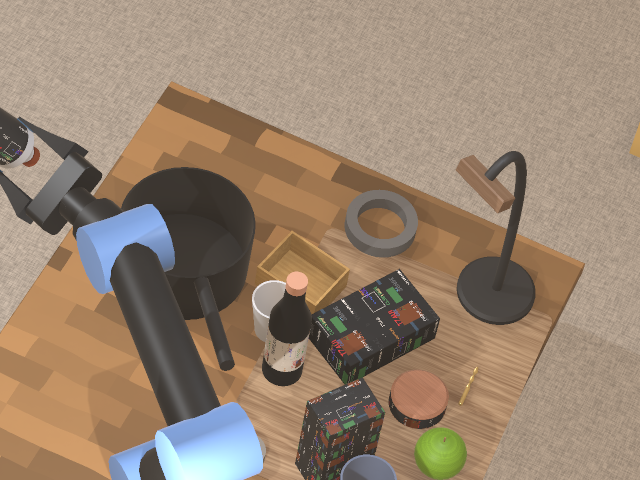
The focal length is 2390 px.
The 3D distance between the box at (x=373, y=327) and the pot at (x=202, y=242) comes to 31 cm.
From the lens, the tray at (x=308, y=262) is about 362 cm away.
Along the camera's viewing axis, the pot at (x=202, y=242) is 362 cm out.
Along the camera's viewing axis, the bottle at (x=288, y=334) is 338 cm out.
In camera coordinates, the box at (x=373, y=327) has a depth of 350 cm.
